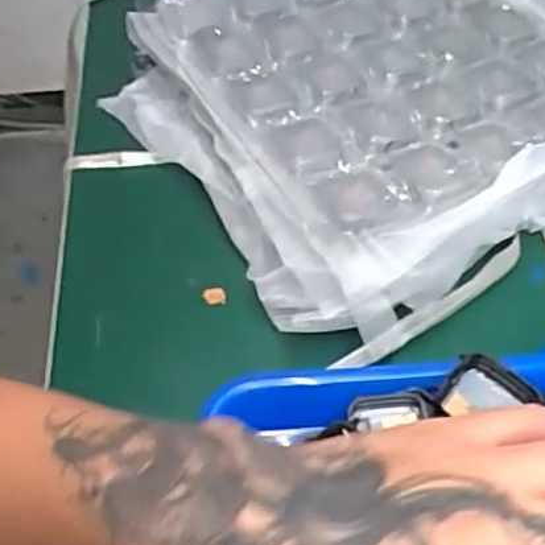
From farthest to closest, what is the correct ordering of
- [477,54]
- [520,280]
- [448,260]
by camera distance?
1. [477,54]
2. [520,280]
3. [448,260]

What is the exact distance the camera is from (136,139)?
1.731ft

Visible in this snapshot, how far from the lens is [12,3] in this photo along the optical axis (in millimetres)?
1489

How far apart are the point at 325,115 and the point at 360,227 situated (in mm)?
100

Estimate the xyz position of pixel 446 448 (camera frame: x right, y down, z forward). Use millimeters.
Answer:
(54, 54, 239)

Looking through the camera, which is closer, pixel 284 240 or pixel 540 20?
pixel 284 240

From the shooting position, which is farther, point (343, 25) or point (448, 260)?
point (343, 25)

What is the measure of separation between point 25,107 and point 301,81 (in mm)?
1270

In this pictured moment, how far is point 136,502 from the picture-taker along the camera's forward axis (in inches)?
9.43

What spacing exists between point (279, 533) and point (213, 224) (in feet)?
0.911

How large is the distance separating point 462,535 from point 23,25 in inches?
59.62

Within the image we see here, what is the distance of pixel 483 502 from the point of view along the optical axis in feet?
0.712

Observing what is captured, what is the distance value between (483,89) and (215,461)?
34.4 centimetres

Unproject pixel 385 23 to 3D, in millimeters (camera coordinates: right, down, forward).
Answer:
(83, -182, 548)

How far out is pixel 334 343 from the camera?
42.2 centimetres

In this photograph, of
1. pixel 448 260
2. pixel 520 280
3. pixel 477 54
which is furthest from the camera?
pixel 477 54

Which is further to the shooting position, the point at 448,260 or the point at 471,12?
the point at 471,12

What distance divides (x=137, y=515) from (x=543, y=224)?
331mm

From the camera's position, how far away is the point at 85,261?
0.481 m

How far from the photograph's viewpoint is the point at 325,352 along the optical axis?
1.392ft

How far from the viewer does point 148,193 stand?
50.4 centimetres

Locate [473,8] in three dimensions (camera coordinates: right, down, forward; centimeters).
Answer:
(15.2, -20.0, 56.6)

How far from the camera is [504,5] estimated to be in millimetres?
565
